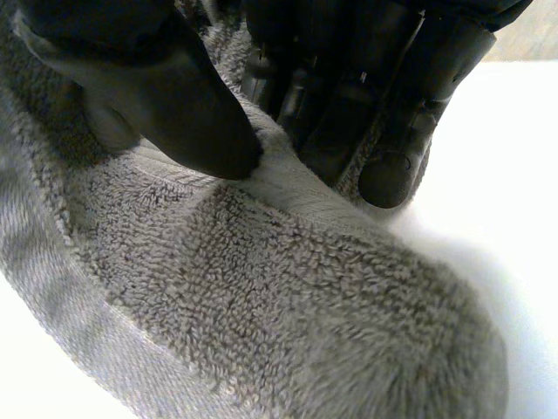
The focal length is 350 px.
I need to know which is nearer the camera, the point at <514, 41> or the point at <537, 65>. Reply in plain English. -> When the point at <514, 41> and the point at <537, 65> are compared by distance to the camera, the closer is the point at <537, 65>.
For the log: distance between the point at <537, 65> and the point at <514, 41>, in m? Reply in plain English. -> As the crow flies, the point at <537, 65> to the point at <514, 41> is 0.115 m.
